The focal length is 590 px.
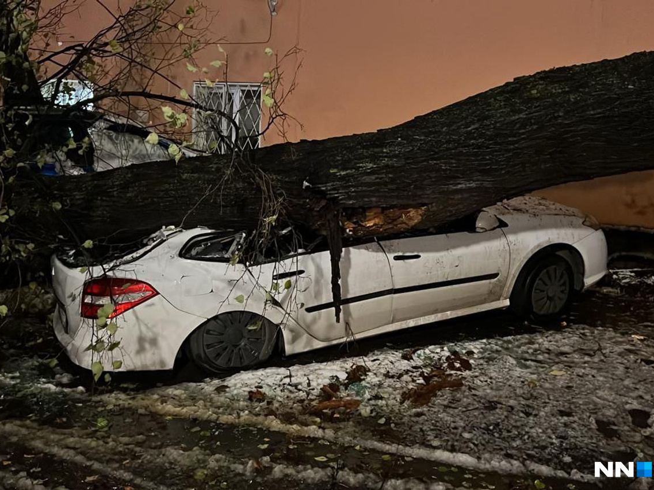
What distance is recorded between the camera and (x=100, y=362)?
3714 millimetres

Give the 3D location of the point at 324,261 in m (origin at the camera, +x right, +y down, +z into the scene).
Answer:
(-0.02, 0.13, 4.51)

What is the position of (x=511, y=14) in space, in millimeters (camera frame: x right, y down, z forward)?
(2196, -2749, 7061)

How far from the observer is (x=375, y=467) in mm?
3365

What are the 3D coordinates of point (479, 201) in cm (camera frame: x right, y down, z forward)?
(113, -32, 439)

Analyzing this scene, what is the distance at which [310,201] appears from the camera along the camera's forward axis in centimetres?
435

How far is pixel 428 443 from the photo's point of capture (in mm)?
3591

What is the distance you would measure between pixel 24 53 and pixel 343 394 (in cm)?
357

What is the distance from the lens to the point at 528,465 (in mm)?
3361

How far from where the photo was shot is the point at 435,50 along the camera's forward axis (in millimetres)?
7374

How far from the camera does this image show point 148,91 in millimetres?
8017

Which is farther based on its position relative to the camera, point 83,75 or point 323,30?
point 323,30

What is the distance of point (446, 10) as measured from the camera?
726 centimetres

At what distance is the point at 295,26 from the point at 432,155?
4.55m

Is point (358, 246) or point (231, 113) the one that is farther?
point (231, 113)

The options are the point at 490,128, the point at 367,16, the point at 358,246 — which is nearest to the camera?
the point at 490,128

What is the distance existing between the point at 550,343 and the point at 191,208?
318cm

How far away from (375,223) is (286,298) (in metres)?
0.90

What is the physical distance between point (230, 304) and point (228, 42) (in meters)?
4.81

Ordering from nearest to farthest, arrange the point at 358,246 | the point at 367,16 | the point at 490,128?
the point at 490,128
the point at 358,246
the point at 367,16

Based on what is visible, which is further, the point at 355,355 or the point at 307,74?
the point at 307,74

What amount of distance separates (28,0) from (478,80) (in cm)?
497

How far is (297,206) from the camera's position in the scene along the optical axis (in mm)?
4383
